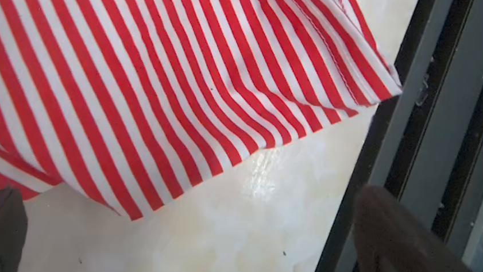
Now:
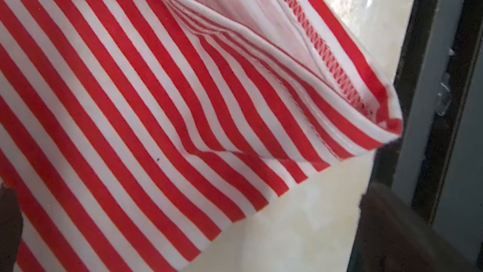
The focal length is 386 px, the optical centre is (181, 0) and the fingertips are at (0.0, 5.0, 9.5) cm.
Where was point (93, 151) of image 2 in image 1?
[169, 69]
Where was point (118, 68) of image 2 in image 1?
[192, 11]
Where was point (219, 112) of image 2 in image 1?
[267, 60]
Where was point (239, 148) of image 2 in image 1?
[276, 90]
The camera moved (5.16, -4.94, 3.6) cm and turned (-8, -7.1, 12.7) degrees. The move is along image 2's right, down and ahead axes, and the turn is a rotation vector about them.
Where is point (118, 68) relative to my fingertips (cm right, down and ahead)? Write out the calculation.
In image 1: (192, 11)
Lens distortion: small
Corrected for the turn = (192, 11) rotated by (8, 7.1, -12.7) degrees = (236, -51)
Parallax in y = -51 − 68 = -119 px
Pixels from centre = -51 − 0 = -51 px
Depth = (focal length × move down − pixels from centre × move ahead) ÷ parallax = (386 × (-4.94) − (-51) × 3.6) ÷ (-119) = (-1906.84 − (-183.6)) ÷ (-119) = -1723.24 ÷ (-119) = 14.5 cm
Right of the camera ≈ -2.4 cm
Down from the camera ≈ 2.4 cm
Offset = (right, down, depth) − fingertips = (-2.4, 2.4, 14.5) − (0.0, 5.0, 9.5) = (-2.4, -2.6, 5.0) cm
Between the fingers? no
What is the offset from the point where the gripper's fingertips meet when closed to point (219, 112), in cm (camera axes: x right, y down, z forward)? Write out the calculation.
In image 1: (267, 60)
Lens distortion: small
Corrected for the turn = (267, 60) rotated by (8, 7.1, -12.7) degrees = (323, -19)
Parallax in y = -19 − 112 = -131 px
Pixels from centre = -19 − 0 = -19 px
Depth = (focal length × move down − pixels from centre × move ahead) ÷ parallax = (386 × (-4.94) − (-19) × 3.6) ÷ (-131) = (-1906.84 − (-68.4)) ÷ (-131) = -1838.44 ÷ (-131) = 14.0 cm
Right of the camera ≈ 1.4 cm
Down from the camera ≈ 3.8 cm
Offset = (right, down, depth) − fingertips = (1.4, 3.8, 14.0) − (0.0, 5.0, 9.5) = (1.4, -1.2, 4.5) cm
Between the fingers? no
